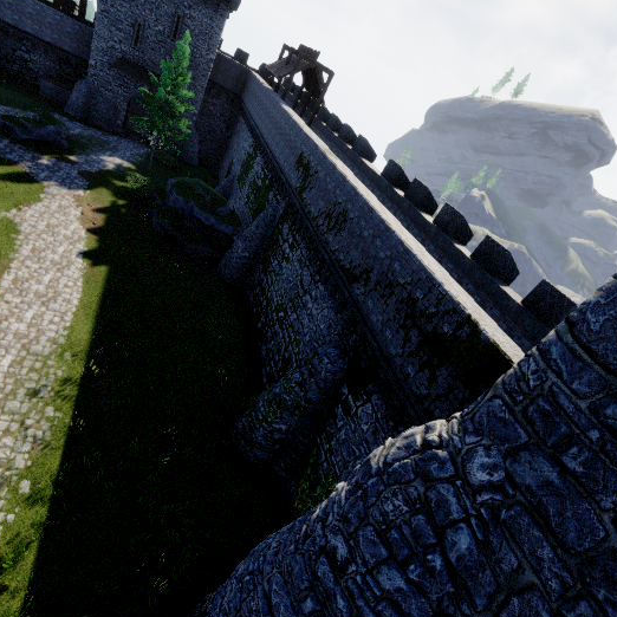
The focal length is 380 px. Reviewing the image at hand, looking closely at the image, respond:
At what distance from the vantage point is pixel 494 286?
1337cm

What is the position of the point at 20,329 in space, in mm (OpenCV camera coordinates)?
(-11516, 845, 14539)

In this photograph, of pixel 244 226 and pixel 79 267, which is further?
pixel 244 226

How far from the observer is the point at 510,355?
8.12 metres

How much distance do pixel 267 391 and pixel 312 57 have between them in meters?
27.2

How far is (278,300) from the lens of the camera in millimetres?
20312

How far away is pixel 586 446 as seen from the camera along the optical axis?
13.7 ft

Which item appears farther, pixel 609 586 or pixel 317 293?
pixel 317 293

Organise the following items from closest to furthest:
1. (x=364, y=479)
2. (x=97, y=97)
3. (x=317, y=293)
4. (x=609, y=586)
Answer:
1. (x=609, y=586)
2. (x=364, y=479)
3. (x=317, y=293)
4. (x=97, y=97)

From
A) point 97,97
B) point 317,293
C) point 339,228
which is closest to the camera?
point 339,228

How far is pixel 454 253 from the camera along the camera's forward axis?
15.3m

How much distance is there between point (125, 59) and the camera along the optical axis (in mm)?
34723

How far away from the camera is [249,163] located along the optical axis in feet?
107

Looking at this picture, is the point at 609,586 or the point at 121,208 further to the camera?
the point at 121,208

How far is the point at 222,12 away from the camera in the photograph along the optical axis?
34.7 metres

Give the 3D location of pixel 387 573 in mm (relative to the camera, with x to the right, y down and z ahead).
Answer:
(1136, 3870, 5349)

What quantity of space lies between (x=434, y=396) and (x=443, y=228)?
31.0 feet

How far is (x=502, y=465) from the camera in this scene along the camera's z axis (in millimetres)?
4846

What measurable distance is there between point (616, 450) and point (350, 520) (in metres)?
3.74

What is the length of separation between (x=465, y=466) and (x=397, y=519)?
130cm

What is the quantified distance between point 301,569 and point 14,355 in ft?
43.5

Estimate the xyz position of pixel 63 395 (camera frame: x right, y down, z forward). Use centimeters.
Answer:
(-899, 319, 1325)

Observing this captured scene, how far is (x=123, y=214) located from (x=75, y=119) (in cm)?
1673
